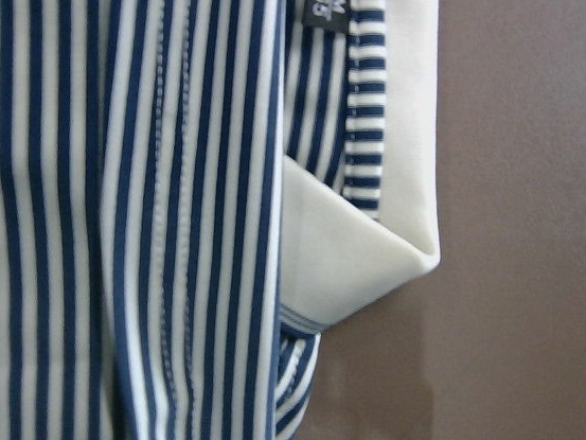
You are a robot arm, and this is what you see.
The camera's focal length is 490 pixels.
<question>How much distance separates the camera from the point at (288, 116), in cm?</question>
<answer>It's 13.9 centimetres away.</answer>
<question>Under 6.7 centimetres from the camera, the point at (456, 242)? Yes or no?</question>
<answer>no</answer>
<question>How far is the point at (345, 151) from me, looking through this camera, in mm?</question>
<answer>It's 140 millimetres away.</answer>
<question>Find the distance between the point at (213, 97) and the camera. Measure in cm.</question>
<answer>Around 12.5 centimetres.</answer>
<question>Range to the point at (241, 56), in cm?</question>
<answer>The point at (241, 56) sits about 12.3 centimetres away.</answer>
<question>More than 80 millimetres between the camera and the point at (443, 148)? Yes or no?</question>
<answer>yes</answer>
